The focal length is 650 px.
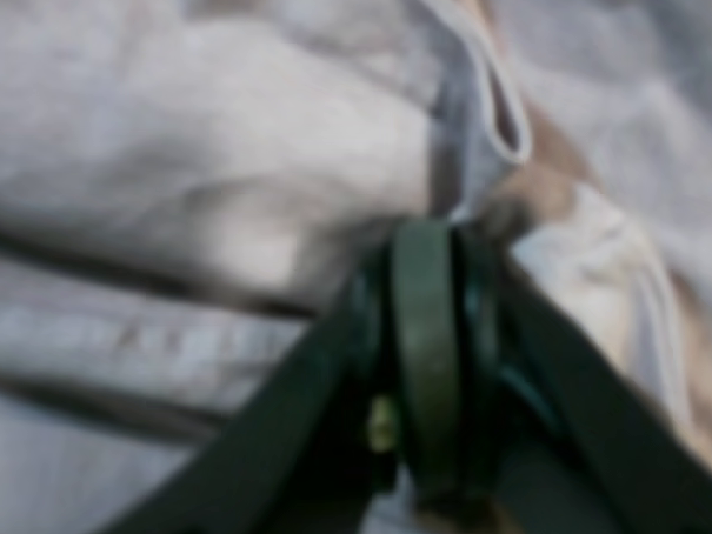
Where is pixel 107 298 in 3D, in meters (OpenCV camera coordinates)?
(-0.044, 0.006, 0.124)

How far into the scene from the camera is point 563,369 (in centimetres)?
7.5

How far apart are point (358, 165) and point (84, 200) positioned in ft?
0.154

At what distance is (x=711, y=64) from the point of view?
102mm

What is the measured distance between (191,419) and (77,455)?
0.024 metres

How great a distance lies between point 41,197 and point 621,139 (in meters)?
0.099

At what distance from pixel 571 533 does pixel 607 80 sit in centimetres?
7.5

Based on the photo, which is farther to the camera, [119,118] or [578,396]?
[119,118]

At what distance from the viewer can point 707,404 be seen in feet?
0.327

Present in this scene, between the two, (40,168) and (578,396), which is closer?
(578,396)

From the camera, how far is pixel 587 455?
0.062 m

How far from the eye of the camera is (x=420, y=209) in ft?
0.366

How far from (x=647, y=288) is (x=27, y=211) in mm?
107

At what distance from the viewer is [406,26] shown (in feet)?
0.367

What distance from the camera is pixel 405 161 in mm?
112

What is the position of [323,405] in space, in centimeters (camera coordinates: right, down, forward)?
(-0.4, 1.6, 7.5)

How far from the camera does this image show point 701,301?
0.330 feet

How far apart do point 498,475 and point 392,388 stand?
20 millimetres

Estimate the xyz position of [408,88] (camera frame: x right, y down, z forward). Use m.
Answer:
(0.010, -0.030, 0.113)

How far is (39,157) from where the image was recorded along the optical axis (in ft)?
0.388
